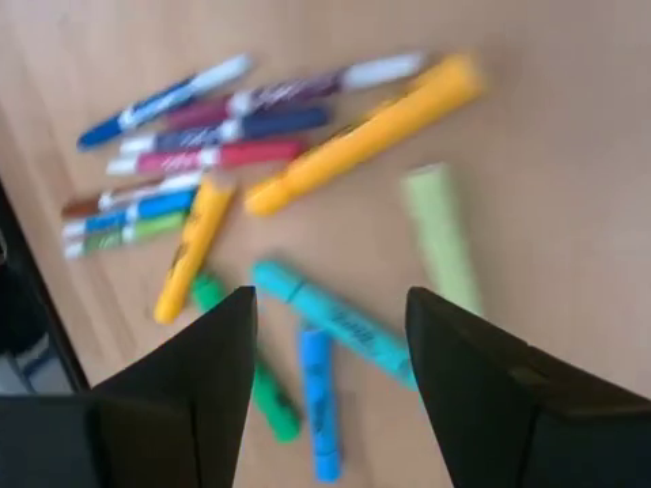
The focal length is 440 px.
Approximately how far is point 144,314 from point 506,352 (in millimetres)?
310

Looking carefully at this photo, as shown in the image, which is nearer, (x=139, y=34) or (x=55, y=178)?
(x=139, y=34)

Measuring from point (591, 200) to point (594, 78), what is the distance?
0.049m

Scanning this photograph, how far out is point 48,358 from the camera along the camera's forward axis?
398 millimetres

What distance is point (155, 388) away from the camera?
0.060 m

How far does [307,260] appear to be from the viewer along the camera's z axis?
25.8 centimetres

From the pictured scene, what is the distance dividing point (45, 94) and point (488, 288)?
304 mm

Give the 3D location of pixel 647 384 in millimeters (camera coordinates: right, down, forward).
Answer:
(148, 65, 214)

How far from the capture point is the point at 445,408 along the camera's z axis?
87 millimetres

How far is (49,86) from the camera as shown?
0.920 ft

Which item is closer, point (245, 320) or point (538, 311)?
point (245, 320)

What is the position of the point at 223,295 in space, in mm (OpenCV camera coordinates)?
(-68, 34, 288)

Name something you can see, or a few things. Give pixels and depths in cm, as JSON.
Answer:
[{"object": "markers", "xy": [302, 163], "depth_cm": 21.9}]

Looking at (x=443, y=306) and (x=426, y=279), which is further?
(x=426, y=279)

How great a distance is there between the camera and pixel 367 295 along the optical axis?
252 mm

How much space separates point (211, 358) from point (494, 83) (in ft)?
0.571

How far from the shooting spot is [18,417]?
0.033 metres

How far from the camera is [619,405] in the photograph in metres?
0.059
